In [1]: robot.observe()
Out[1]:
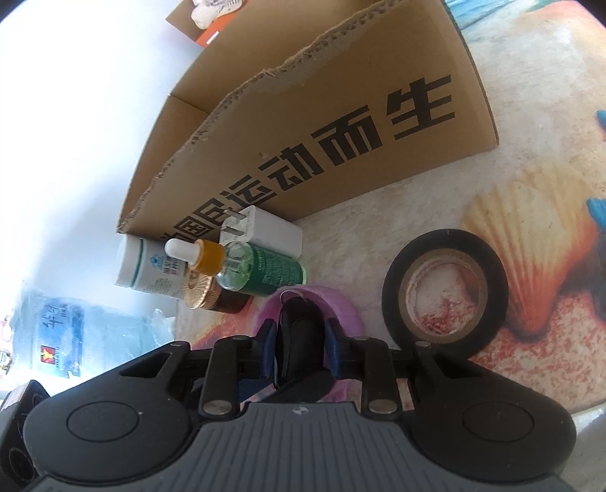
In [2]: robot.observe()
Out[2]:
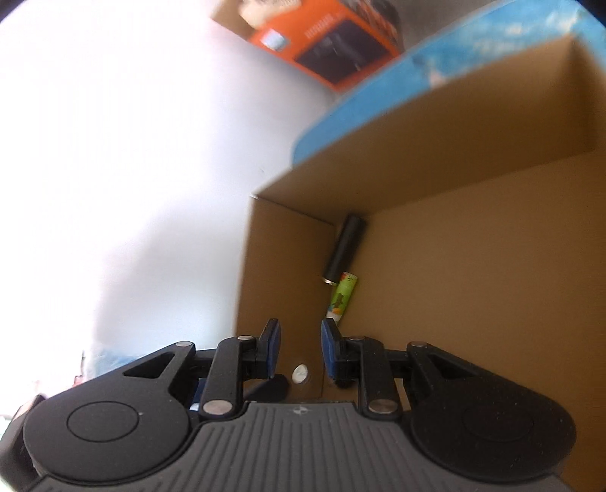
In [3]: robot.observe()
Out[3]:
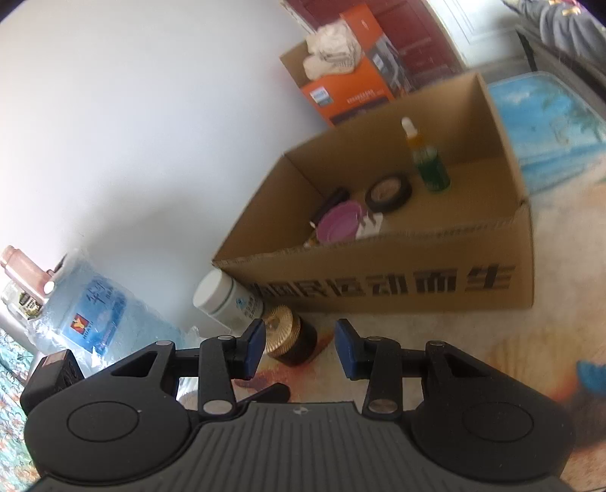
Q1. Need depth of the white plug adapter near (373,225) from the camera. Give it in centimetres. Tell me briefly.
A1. Around 26.4 centimetres.

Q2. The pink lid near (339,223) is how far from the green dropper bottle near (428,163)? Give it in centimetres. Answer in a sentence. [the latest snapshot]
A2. They're about 14.6 centimetres apart.

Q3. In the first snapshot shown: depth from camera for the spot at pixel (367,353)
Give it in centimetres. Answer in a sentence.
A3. It's roughly 8.4 centimetres from the lens.

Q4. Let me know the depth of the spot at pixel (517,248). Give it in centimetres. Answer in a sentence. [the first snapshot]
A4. I'd estimate 10.7 centimetres.

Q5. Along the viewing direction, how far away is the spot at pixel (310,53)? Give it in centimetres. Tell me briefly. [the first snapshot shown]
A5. Around 8.1 centimetres.

